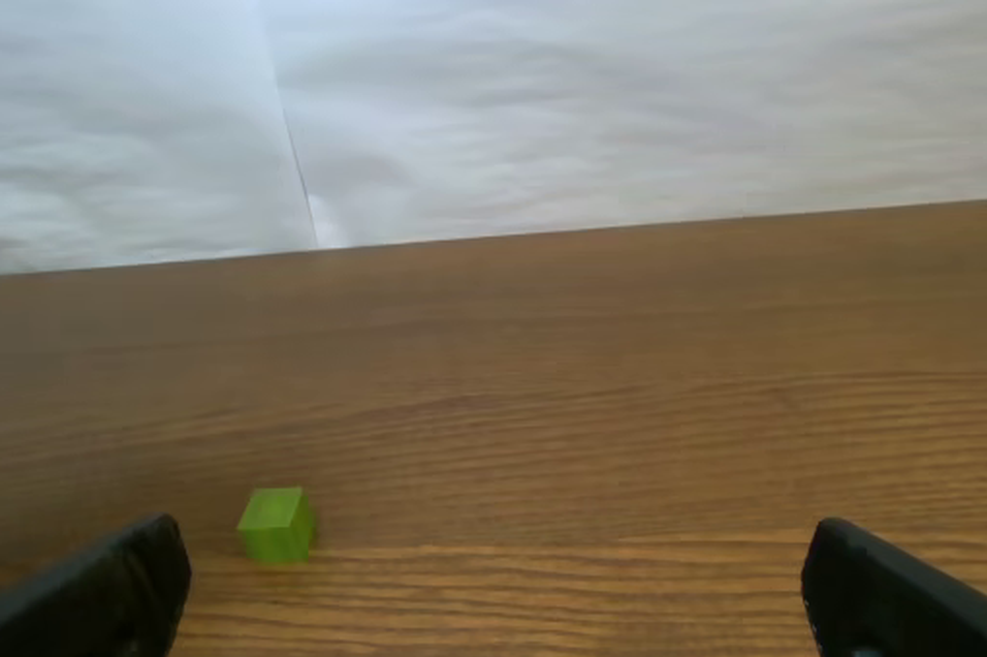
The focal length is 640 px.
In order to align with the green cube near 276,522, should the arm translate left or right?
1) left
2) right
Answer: 1)
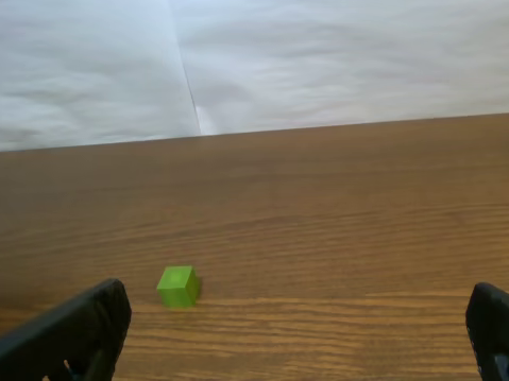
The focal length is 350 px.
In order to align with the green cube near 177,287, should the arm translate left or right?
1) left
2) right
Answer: 1)
